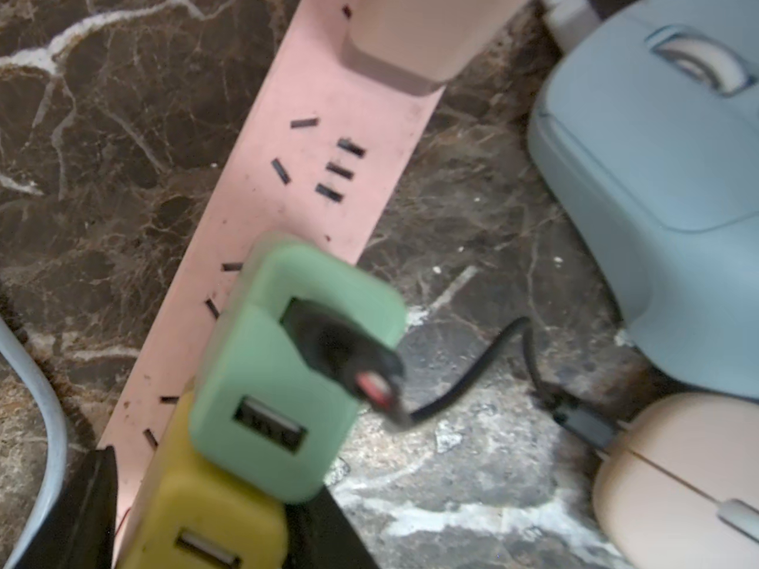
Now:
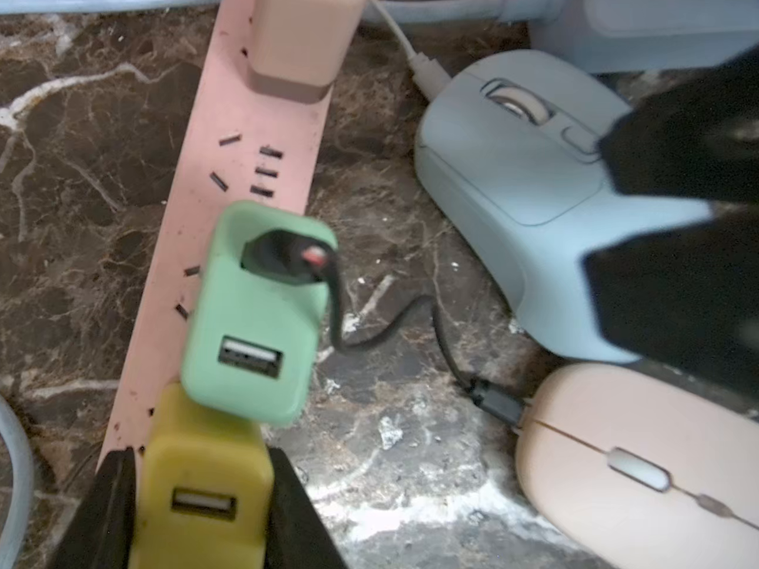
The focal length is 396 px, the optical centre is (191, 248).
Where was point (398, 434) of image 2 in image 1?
[457, 438]
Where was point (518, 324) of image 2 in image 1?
[628, 336]
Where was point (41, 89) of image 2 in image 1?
[81, 26]
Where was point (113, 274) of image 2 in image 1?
[155, 241]
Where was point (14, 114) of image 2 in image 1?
[53, 56]
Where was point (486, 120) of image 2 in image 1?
[646, 85]
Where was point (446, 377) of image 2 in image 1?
[524, 386]
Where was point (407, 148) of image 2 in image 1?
[520, 111]
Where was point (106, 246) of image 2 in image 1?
[148, 211]
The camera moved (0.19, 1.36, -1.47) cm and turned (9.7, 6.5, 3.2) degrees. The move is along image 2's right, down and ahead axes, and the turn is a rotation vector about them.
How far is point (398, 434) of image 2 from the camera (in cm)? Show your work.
Same point in image 1: (457, 438)
Lens distortion: small, but non-square pixels can throw off triangulation
Depth by eye ≈ 14.5 cm
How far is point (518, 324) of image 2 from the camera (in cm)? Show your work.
Same point in image 1: (628, 336)
Lens distortion: small
With the camera's turn undone = (628, 336) rotated by (-9.7, -6.5, -3.2) degrees = (561, 373)
Parallax in y = 373 - 324 = 49 px
Pixels from centre = 373 - 248 = 125 px
Depth = (focal length * move down - pixels from centre * move ahead) / parallax = (396 * 1.36 - 125 * (-1.47)) / 49 = (538.56 - (-183.75)) / 49 = 722.31 / 49 = 14.7 cm
